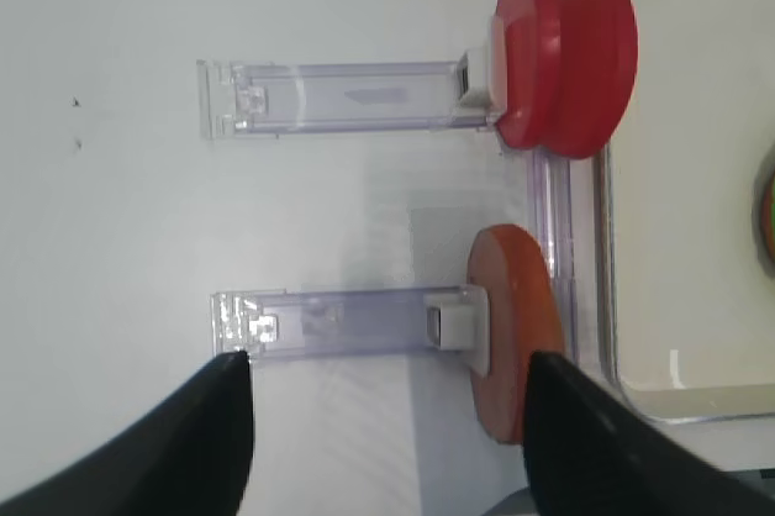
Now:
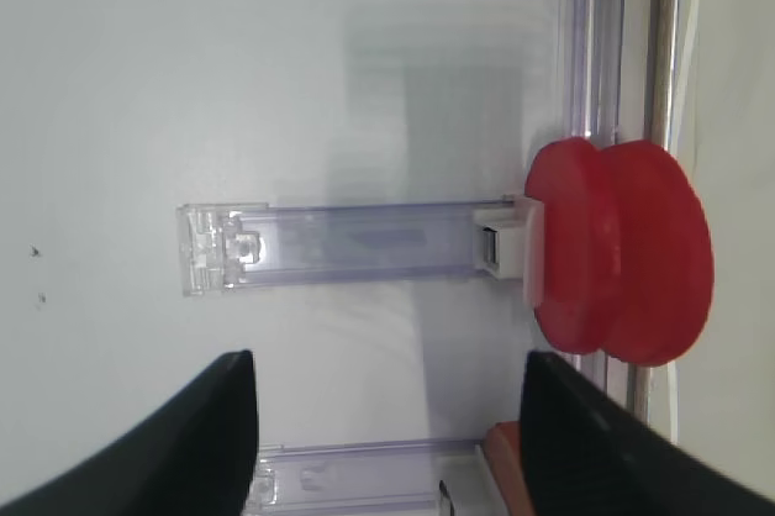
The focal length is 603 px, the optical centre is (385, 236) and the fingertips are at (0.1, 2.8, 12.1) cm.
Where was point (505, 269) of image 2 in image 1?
[474, 86]
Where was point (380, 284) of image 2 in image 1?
[370, 136]
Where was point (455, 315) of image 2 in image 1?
[436, 166]
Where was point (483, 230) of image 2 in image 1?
[456, 75]
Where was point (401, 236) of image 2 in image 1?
[386, 94]
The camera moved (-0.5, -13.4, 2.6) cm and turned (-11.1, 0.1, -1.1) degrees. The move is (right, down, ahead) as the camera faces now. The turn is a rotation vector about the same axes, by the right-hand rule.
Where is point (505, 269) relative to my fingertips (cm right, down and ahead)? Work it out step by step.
Same point in image 1: (474, 86)
Lens distortion: small
Without the rotation = (474, 86) rotated by (11.1, -0.1, 1.1) degrees = (483, -44)
Parallax in y = -44 − 269 = -313 px
Pixels from centre = -44 − 236 = -280 px
Depth = (focal length × move down − pixels from centre × move ahead) / parallax = (603 × (-13.4) − (-280) × 2.6) / (-313) = (-8080.2 − (-728)) / (-313) = -7352.2 / (-313) = 23.5 cm
Right of the camera = (x − centre x) × depth / focal length = (505 − 385) × 23.5 / 603 = 4.7 cm
Down from the camera = (y − centre y) × depth / focal length = (269 − 236) × 23.5 / 603 = 1.3 cm
From the fingertips = (right, down, depth) − fingertips = (4.7, 1.3, 23.5) − (0.1, 2.8, 12.1) = (4.6, -1.5, 11.4) cm
If I closed now, would that point be between the fingertips? no
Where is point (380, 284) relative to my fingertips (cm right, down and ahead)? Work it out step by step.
Same point in image 1: (370, 136)
Lens distortion: small
Without the rotation = (370, 136) rotated by (11.1, -0.1, 1.1) degrees = (371, 10)
Parallax in y = 10 − 284 = -274 px
Pixels from centre = 10 − 236 = -226 px
Depth = (focal length × move down − pixels from centre × move ahead) / parallax = (603 × (-13.4) − (-226) × 2.6) / (-274) = (-8080.2 − (-587.6)) / (-274) = -7492.6 / (-274) = 27.3 cm
Right of the camera = (x − centre x) × depth / focal length = (380 − 385) × 27.3 / 603 = -0.2 cm
Down from the camera = (y − centre y) × depth / focal length = (284 − 236) × 27.3 / 603 = 2.2 cm
From the fingertips = (right, down, depth) − fingertips = (-0.2, 2.2, 27.3) − (0.1, 2.8, 12.1) = (-0.3, -0.6, 15.2) cm
If I closed now, would that point be between the fingertips? no
